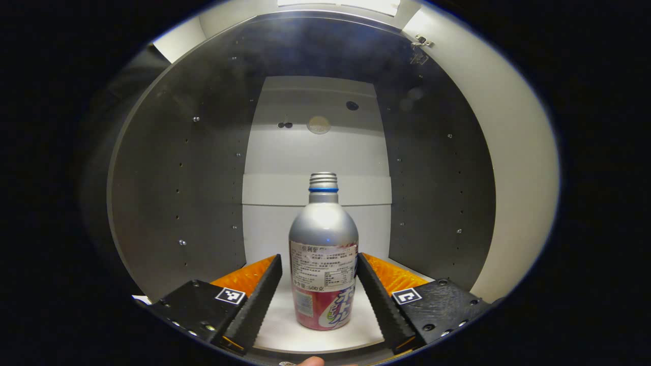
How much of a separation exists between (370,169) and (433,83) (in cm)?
26.0

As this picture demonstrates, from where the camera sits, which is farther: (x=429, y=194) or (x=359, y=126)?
(x=359, y=126)

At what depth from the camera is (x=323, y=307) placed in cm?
9.9

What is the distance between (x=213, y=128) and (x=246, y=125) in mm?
142

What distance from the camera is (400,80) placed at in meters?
0.265

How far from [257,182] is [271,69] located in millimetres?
377

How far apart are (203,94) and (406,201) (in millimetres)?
400

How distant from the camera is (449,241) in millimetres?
168

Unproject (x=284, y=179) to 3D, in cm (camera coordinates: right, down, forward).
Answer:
(-8.4, -1.2, 33.7)

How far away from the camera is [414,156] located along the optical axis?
0.881 ft

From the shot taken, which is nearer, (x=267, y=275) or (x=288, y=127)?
(x=267, y=275)

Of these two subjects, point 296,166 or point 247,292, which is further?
point 296,166

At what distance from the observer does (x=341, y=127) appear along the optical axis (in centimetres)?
38.4

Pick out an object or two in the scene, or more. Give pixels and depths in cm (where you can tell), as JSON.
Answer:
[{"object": "silver bottle", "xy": [323, 239], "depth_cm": 11.0}, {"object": "cabinet", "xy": [285, 326]}]

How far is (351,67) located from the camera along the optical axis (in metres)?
0.343

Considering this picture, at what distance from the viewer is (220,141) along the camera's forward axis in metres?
0.218

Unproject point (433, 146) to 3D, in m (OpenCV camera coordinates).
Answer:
(0.176, -0.070, 0.214)

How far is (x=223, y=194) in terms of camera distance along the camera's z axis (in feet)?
0.782
